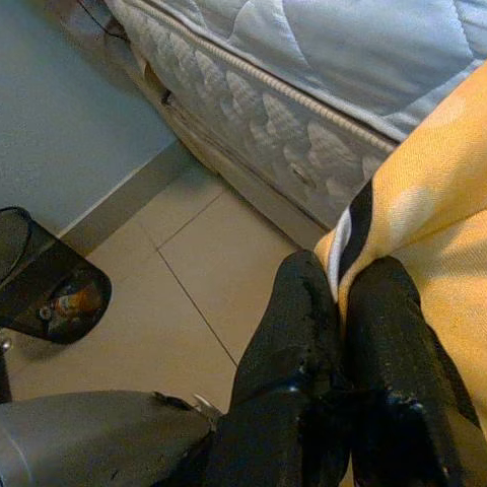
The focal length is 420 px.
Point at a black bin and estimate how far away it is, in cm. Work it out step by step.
Location: (41, 291)
Edge pixels: (23, 332), (51, 235)
Size in pixels = √((51 - 23)² + (332 - 235)²) = 101 px
True size ≈ 23.7 cm
Distance = focal length × true size / size in pixels = 420 × 23.7 / 101 = 98.6 cm
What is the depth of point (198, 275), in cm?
96.6
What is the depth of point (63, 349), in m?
1.015
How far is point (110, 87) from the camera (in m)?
0.958
